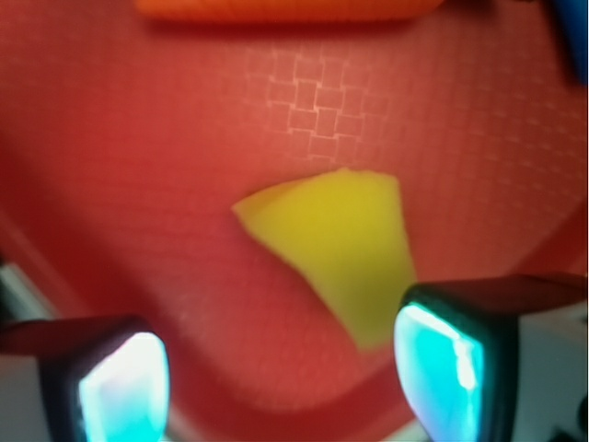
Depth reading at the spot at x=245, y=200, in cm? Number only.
10.2

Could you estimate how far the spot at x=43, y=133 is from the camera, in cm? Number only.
9.4

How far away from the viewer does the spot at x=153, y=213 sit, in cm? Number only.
10.2

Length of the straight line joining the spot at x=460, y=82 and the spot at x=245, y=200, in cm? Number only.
8.2

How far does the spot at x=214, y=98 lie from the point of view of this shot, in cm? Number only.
9.5

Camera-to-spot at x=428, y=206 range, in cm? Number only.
10.5

